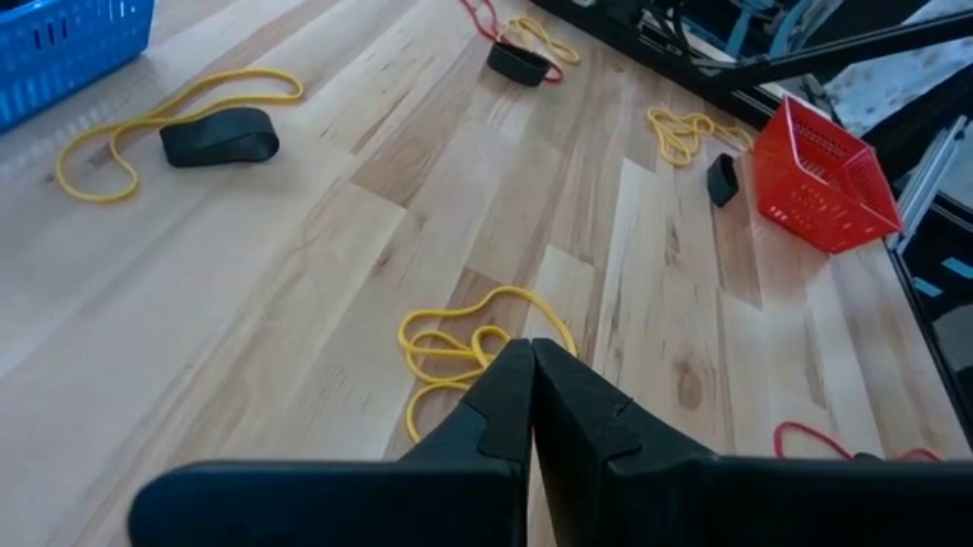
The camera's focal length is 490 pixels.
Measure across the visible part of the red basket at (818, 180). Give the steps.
Physical span ≈ 15.2 cm
Edges: (757, 142), (895, 230)
Span in pixels = √((895 − 757)² + (230 − 142)²) = 164 px
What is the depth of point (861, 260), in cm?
48.0
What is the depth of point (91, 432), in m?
0.17
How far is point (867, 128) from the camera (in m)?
0.57
